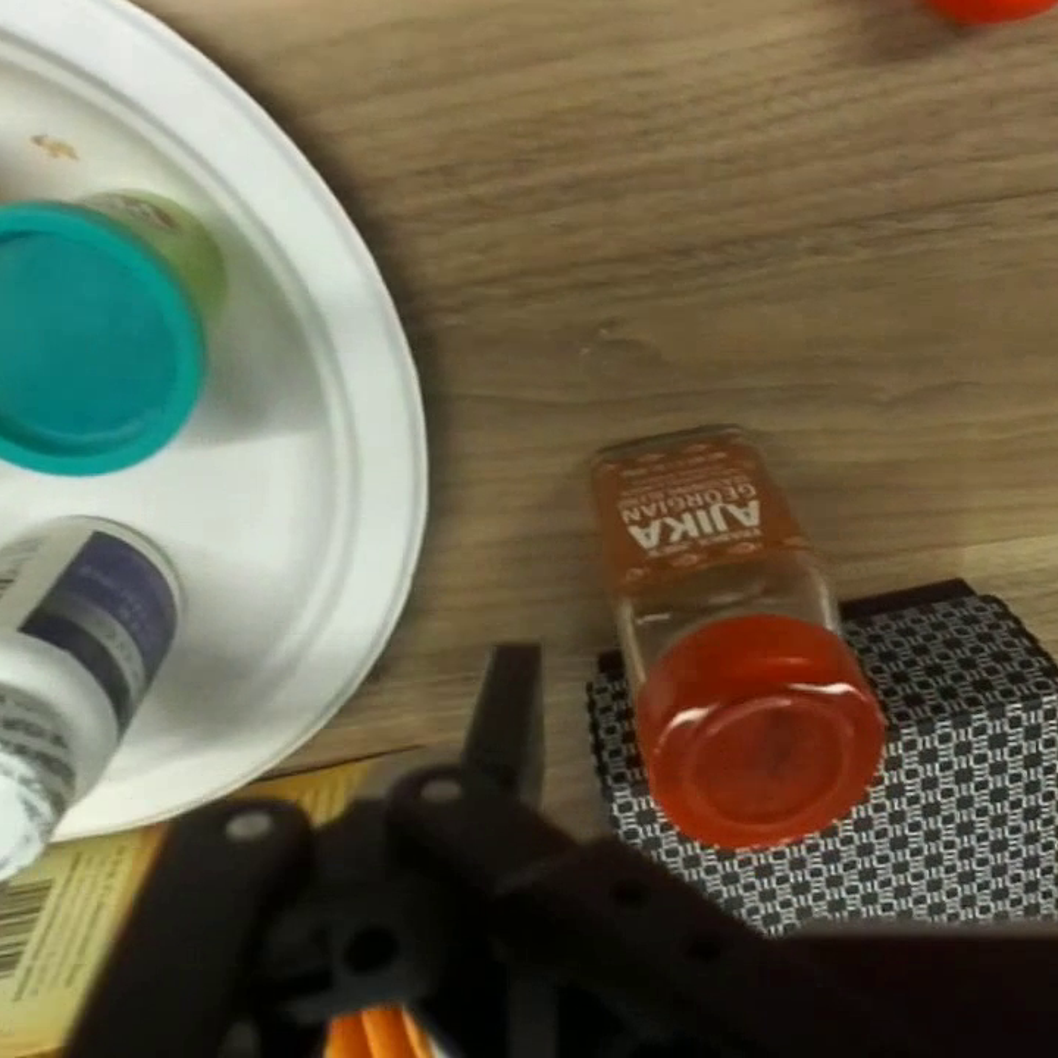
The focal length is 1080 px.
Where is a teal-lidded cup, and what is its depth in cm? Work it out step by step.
Location: (59, 338)
Edges: (39, 472), (67, 204)
Size in the image = sqrt((67 - 39)^2 + (472 - 204)^2) = 269 px
Actual size: about 5.1 cm
Distance from the camera = focal length * actual size / size in the image = 1080 * 5.1 / 269 = 20.5 cm
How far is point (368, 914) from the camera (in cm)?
11.0
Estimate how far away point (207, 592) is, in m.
0.280
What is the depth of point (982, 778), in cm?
26.6
